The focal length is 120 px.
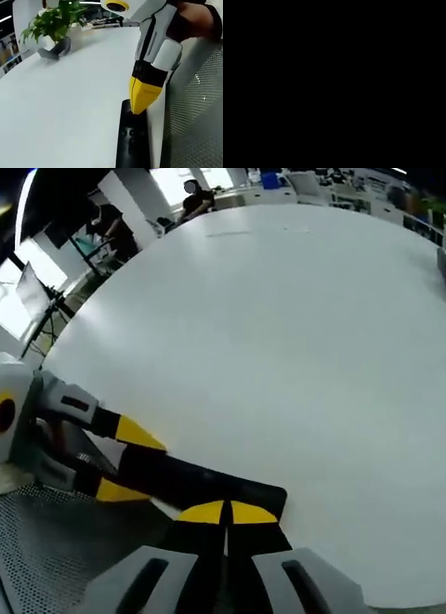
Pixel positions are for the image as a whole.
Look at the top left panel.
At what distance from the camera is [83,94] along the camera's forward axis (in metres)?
0.24

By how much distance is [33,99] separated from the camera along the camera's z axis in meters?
0.27

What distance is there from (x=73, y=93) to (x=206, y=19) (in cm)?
26.4

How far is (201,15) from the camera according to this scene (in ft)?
0.31

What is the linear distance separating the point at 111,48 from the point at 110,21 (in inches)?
49.21

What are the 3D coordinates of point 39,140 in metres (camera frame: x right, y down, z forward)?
(-0.125, 0.082, 0.160)

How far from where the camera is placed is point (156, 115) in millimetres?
167

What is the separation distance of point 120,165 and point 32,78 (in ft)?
1.48

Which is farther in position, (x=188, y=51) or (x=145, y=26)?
(x=188, y=51)

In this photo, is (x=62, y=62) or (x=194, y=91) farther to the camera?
(x=62, y=62)

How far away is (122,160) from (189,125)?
0.312 feet

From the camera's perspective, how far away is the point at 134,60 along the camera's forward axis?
1.180ft

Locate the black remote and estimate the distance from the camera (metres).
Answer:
(131, 150), 0.106 metres

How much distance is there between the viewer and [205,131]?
0.09 meters

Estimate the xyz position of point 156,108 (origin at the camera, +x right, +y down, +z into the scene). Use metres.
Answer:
(0.071, 0.038, 0.179)

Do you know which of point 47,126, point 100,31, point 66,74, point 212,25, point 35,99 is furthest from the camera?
point 100,31

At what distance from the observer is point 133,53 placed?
0.42 metres

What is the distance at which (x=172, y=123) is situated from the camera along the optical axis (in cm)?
15.5
